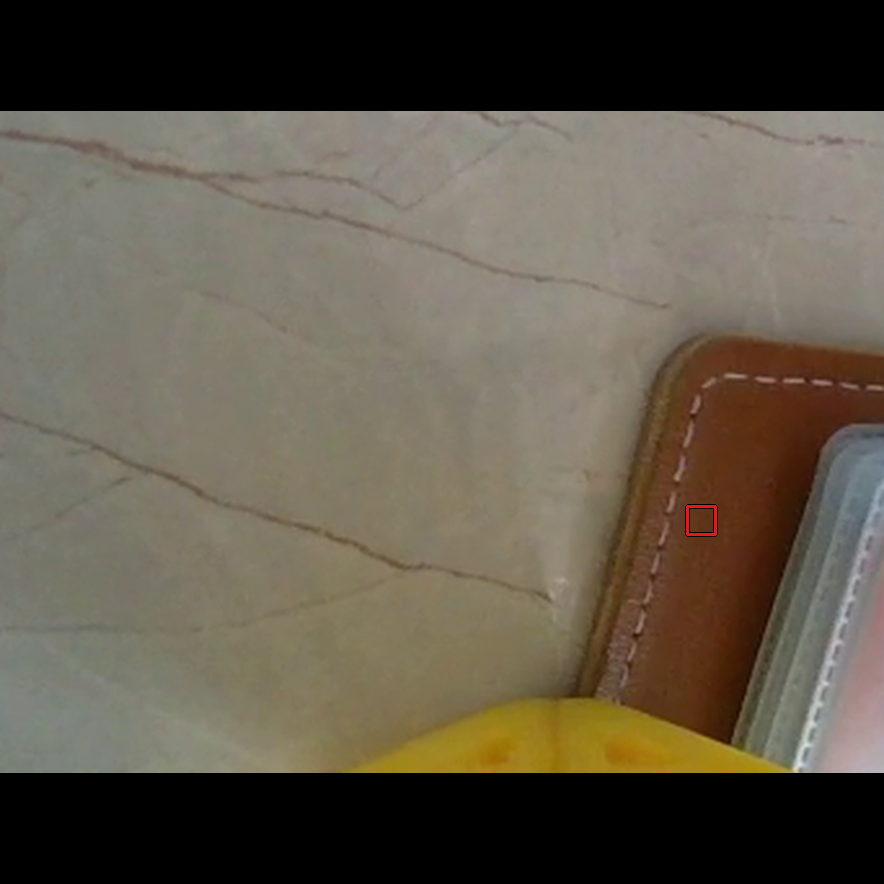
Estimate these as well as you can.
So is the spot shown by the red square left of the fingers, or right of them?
Right.
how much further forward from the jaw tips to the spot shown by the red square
Roughly 0.6 centimetres.
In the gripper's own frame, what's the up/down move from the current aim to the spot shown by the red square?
2.1 centimetres up.
